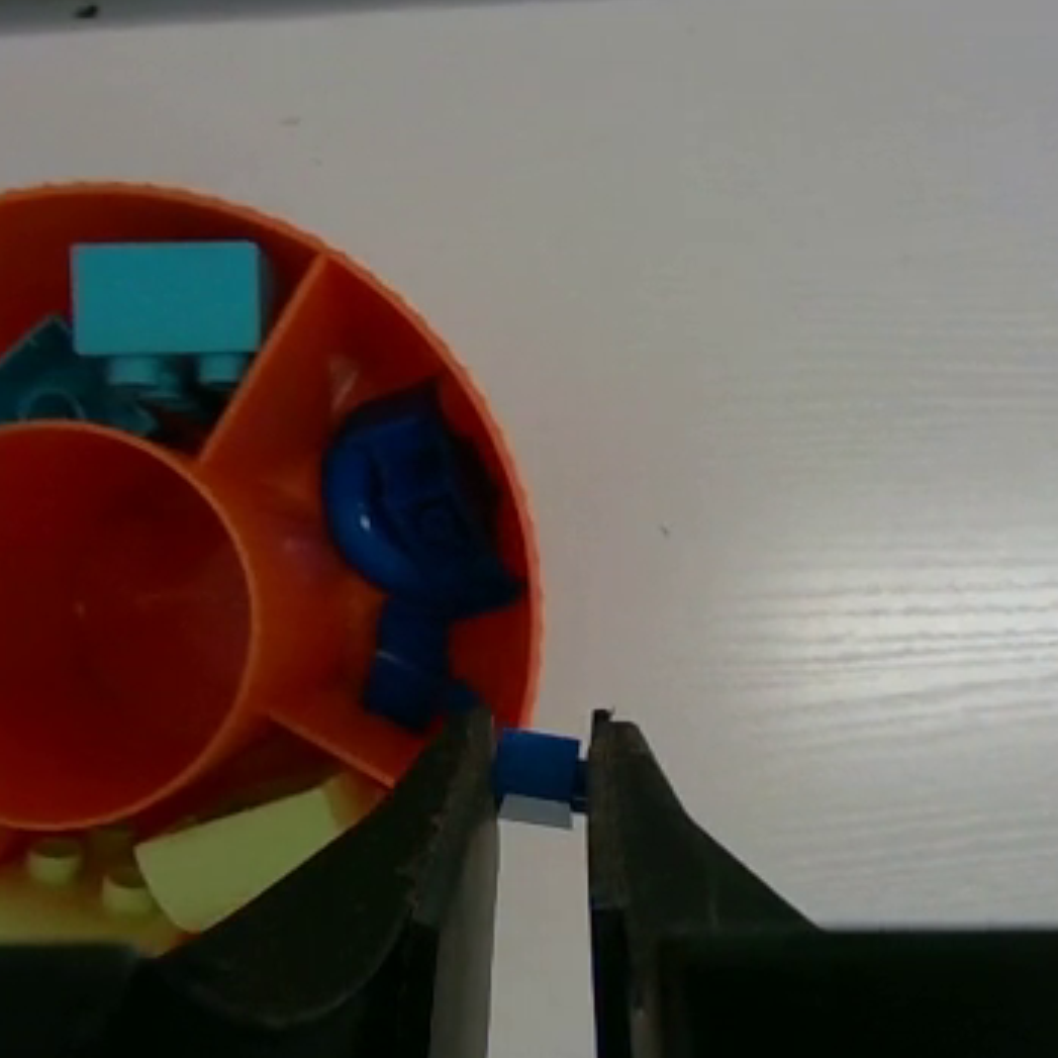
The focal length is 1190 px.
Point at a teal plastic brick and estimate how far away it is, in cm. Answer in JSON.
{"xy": [165, 301], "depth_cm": 20.2}
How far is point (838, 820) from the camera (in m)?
0.303
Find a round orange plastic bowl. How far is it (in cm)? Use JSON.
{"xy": [43, 629], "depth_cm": 23.5}
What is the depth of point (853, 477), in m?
0.303
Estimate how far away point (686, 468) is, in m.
0.301
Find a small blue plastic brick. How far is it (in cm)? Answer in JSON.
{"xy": [538, 762], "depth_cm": 14.1}
